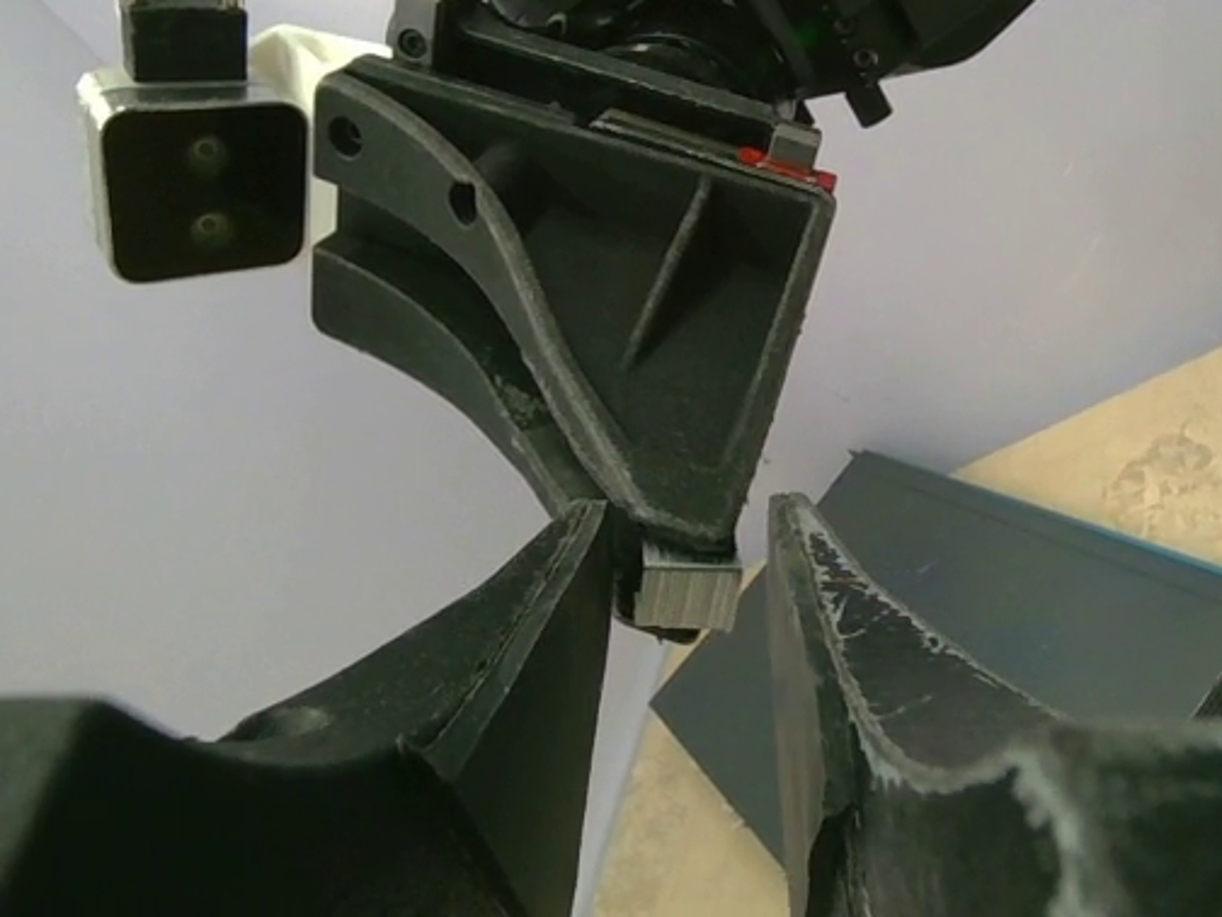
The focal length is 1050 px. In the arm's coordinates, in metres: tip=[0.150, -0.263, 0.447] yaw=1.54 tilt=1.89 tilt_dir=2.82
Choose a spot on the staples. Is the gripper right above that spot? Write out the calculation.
Staples: pixel (684, 593)
Where the gripper would land: (690, 520)
Error right in the image: about -0.004 m
Error up in the image: about -0.011 m
Image right, in the arm's axes = (cos(yaw), sin(yaw)) = (cos(1.54), sin(1.54)) = (0.031, 1.000)
Image up, in the arm's axes = (-sin(yaw), cos(yaw)) = (-1.000, 0.031)
Move = error right * image right + error up * image up = -0.004 * (0.031, 1.000) + (-0.011) * (-1.000, 0.031) = (0.011, -0.004) m
Target = tip + move = (0.150, -0.263) + (0.011, -0.004) = (0.161, -0.267) m
Length of the move = sqrt(0.011^2 + (-0.004)^2) = 0.012 m
Lined up (within 0.02 m)? 0.012 < 0.02, so yes
